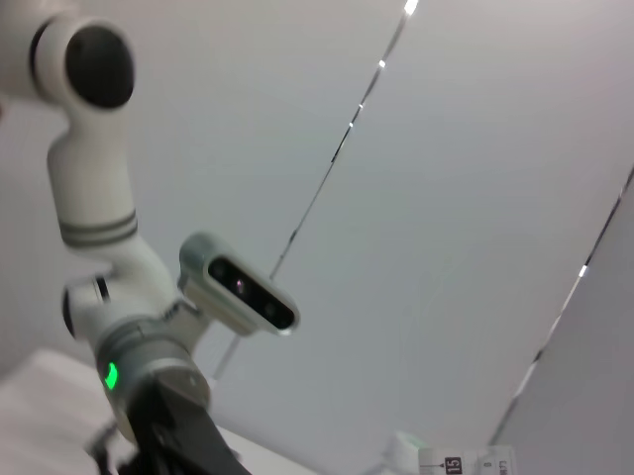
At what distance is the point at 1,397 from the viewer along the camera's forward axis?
0.560 meters

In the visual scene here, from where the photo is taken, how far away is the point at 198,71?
78.4 centimetres

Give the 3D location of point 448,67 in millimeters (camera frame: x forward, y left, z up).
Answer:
(841, -173, 239)

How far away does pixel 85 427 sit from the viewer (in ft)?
1.955

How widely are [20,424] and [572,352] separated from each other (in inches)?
26.08

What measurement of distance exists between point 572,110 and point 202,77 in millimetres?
522

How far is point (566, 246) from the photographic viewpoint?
87.9 centimetres

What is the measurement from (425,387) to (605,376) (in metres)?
0.238

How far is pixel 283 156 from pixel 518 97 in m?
0.345

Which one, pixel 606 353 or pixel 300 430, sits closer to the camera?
pixel 606 353

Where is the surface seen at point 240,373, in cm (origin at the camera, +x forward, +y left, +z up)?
(82.9, 11.5, -18.6)

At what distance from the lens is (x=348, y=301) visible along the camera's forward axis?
839mm

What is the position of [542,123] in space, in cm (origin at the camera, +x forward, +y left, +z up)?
(86.4, -31.2, 16.6)

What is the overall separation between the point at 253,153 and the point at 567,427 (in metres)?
0.528

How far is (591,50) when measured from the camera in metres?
0.870

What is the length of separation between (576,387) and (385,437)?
0.267 m

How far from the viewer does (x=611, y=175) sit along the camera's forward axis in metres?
0.884

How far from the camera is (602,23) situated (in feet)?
2.854

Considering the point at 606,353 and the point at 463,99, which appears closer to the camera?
the point at 606,353

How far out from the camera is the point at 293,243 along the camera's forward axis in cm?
82.2
